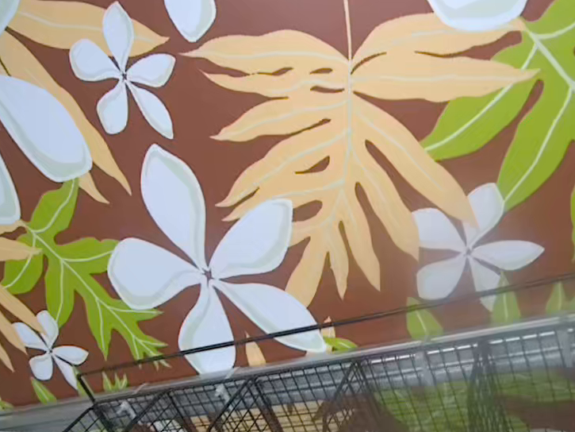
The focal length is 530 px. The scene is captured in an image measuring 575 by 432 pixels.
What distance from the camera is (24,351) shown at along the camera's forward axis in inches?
26.79

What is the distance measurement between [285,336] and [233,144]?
169 mm

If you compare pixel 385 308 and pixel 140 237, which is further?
pixel 140 237

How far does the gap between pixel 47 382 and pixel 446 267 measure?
52.0 cm

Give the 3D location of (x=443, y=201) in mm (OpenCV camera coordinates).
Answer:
(121, -10, 400)

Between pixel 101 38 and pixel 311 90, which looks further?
pixel 101 38

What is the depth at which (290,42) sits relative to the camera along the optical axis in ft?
1.36

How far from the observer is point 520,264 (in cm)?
38.8

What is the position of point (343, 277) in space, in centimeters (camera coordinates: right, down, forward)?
(5.0, 5.1, 45.8)

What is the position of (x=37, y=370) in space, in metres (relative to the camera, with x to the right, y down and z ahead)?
(-0.295, 0.179, 0.685)

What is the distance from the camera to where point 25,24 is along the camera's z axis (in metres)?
0.51

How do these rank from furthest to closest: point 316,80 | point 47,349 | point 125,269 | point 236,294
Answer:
point 47,349 → point 125,269 → point 236,294 → point 316,80

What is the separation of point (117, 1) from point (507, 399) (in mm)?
433

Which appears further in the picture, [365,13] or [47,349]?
[47,349]

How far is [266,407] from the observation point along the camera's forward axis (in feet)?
1.64

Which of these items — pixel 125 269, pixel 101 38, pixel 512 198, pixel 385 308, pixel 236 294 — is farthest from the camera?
pixel 125 269

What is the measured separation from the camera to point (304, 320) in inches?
19.29

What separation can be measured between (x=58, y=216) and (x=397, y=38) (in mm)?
375

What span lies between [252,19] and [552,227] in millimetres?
259

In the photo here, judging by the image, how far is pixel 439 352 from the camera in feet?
1.33

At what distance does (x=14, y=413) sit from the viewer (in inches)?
27.74

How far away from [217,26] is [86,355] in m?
0.39

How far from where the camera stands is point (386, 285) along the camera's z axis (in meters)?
0.44
